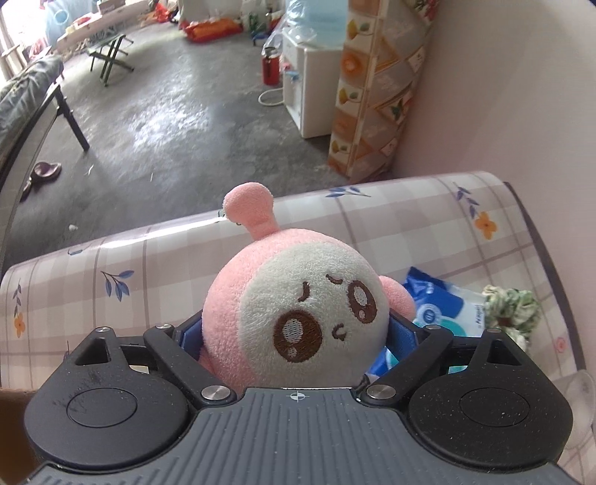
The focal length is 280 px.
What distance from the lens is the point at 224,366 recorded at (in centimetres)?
10.2

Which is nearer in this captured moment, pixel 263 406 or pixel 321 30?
pixel 263 406

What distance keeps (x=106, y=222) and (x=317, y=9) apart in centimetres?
94.0

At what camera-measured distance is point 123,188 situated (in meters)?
0.859

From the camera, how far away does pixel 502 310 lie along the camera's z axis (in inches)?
8.60

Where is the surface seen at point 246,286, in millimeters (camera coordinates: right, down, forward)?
(-20, 15, 103)

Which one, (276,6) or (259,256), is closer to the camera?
(259,256)

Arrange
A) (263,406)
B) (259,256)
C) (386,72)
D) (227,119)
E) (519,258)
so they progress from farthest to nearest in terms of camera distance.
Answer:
(227,119) → (386,72) → (519,258) → (259,256) → (263,406)

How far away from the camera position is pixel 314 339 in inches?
3.90

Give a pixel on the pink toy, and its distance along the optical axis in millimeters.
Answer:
(298, 317), 99 millimeters

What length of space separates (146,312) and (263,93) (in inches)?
45.46

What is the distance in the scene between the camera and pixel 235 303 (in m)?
0.102

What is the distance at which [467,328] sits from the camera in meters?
0.187

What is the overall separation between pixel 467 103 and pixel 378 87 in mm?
212

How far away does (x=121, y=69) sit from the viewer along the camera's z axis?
1.398 m

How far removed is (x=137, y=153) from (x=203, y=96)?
0.425 meters

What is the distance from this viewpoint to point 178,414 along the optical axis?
52 millimetres

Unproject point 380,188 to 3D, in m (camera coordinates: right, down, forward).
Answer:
(0.094, -0.068, 0.314)
